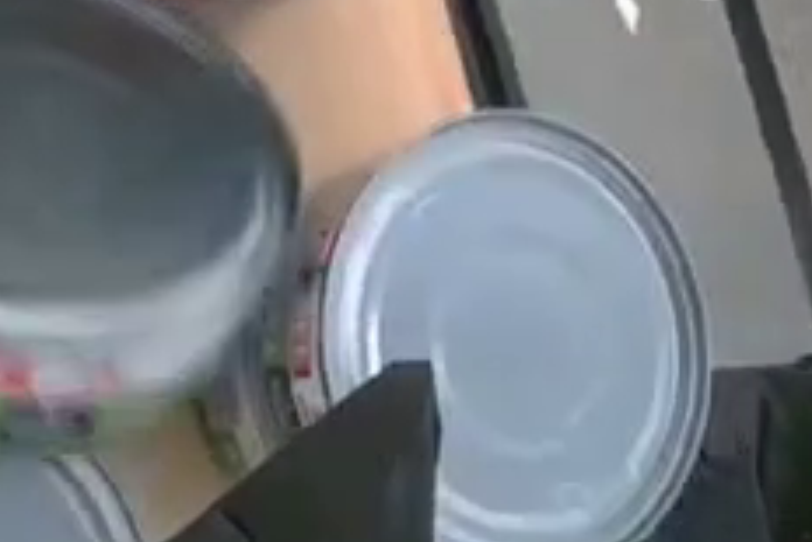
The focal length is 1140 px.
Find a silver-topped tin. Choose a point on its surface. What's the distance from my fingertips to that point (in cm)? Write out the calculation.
Where the fingertips would meet: at (611, 415), depth ~ 10.9 cm
Silver-topped tin: at (516, 337), depth ~ 20.5 cm
Forward = object depth - fingertip depth = 20.5 - 10.9 = 9.6 cm
Right of the fingertips ~ -0.8 cm
Down from the fingertips ~ 0.2 cm
Distance = sqrt(forward**2 + right**2 + down**2) = sqrt(9.6**2 + (-0.8)**2 + 0.2**2) = 9.6 cm
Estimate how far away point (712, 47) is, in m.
1.62
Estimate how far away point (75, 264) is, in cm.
16.9
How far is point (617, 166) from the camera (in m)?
0.23
